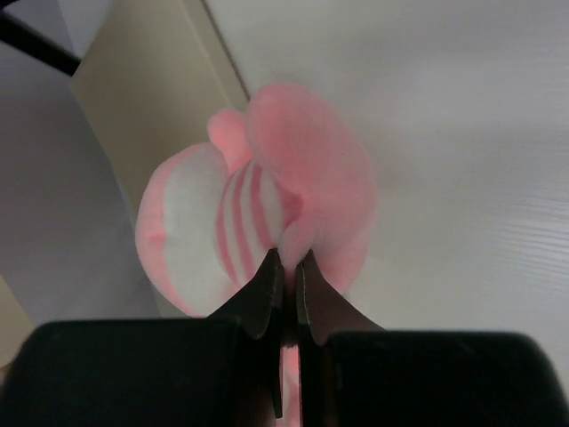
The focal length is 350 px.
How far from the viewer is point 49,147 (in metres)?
0.460

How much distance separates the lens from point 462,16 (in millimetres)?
189

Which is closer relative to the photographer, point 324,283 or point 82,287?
point 324,283

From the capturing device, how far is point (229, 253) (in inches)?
7.22

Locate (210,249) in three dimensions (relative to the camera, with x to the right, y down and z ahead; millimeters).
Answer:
(-45, 20, 200)

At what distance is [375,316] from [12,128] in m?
0.480

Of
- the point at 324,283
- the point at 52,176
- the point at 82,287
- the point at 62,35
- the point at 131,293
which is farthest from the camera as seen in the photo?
the point at 131,293

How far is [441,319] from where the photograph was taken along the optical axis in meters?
0.278

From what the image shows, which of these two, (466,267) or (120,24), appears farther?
(120,24)

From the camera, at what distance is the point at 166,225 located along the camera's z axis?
8.10 inches

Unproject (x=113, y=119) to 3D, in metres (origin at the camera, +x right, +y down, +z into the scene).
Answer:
(-0.204, -0.109, 0.400)

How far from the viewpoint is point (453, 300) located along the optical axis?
26.4 centimetres

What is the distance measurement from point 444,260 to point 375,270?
6.0 cm

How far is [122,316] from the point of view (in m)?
0.584

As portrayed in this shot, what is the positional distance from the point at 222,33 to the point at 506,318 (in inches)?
12.26

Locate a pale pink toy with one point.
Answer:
(267,205)

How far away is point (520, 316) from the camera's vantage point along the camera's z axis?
23.9cm

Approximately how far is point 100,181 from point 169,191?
1.247 feet
